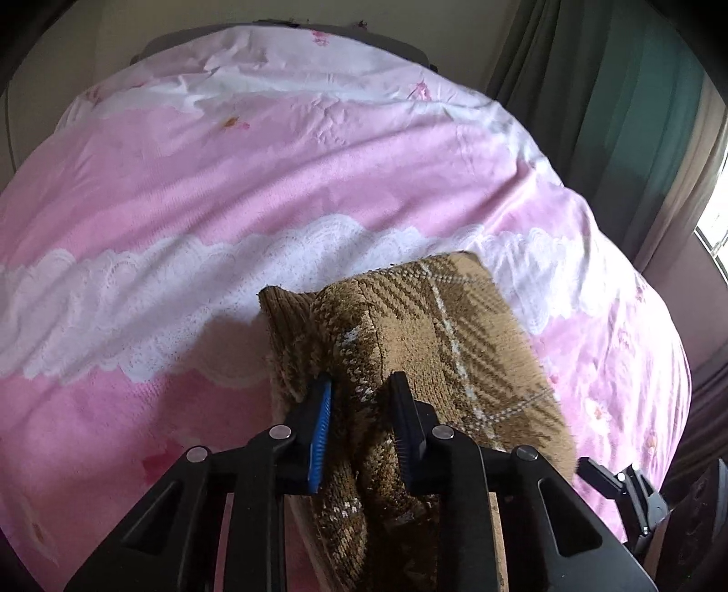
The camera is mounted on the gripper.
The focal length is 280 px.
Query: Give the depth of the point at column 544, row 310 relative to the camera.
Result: 0.28 m
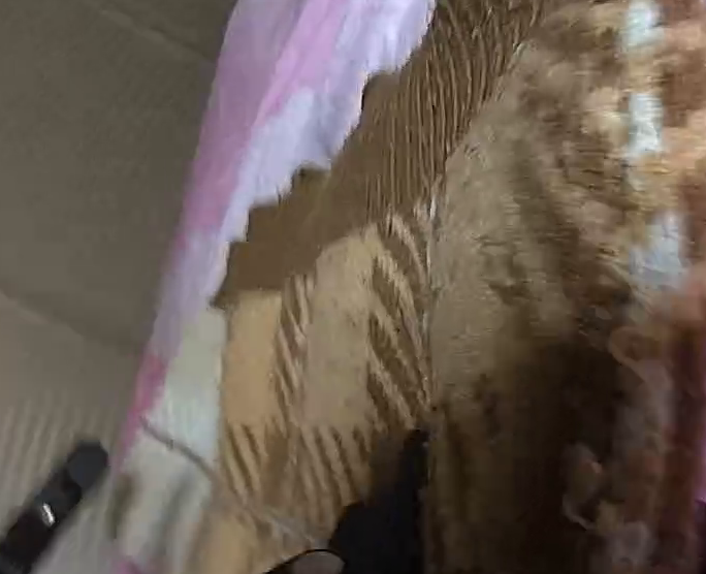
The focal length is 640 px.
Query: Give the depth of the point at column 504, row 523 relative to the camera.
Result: 0.07 m
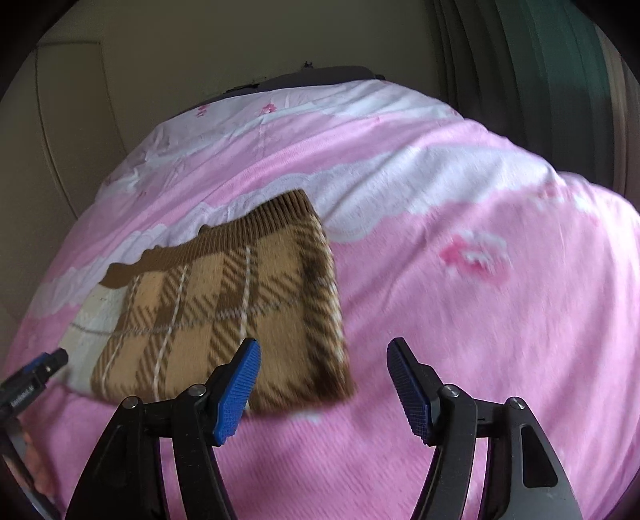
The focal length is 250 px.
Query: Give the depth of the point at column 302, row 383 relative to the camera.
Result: 0.15 m
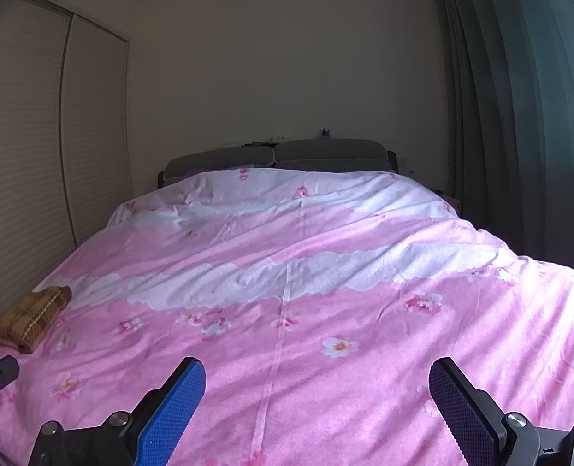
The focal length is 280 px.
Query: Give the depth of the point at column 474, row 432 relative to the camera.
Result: 0.06 m
